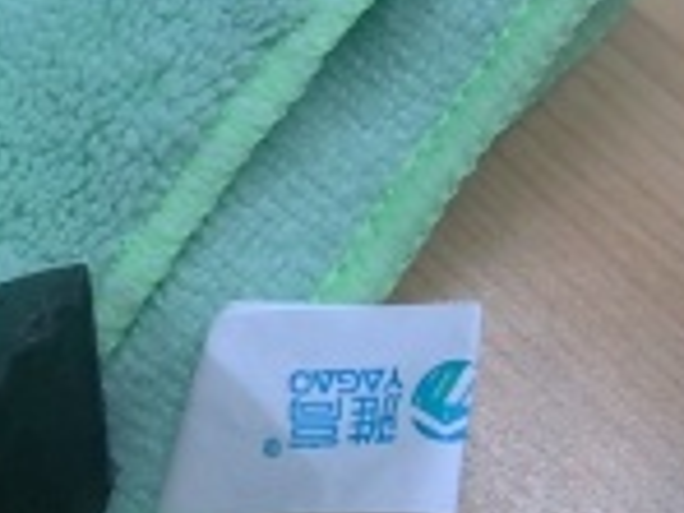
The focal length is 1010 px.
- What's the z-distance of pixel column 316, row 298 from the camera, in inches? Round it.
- Its depth is about 4 inches.
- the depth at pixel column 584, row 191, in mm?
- Maybe 117 millimetres.
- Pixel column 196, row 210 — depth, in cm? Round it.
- The camera is 9 centimetres from pixel column 196, row 210.
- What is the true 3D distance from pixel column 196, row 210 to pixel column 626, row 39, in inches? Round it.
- roughly 3 inches
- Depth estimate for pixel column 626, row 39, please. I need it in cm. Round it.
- The camera is 13 centimetres from pixel column 626, row 39.
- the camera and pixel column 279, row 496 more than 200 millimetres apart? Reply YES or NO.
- NO.
